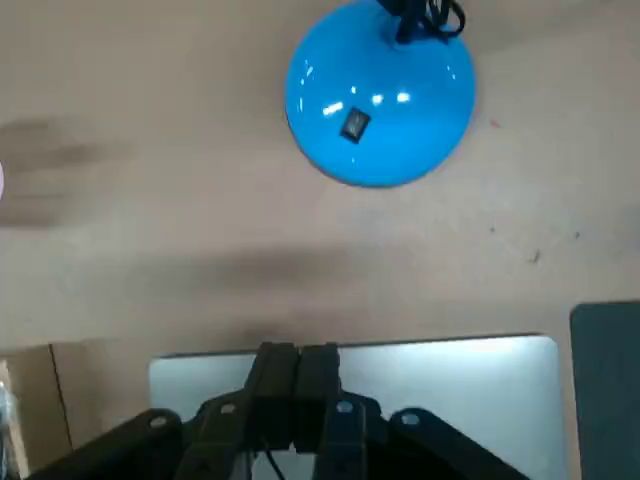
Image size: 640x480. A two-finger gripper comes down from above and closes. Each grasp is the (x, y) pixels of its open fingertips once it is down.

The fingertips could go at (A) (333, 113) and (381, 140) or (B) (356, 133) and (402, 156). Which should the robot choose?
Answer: A

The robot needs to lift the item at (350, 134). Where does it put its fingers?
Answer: [[332, 119], [377, 144]]

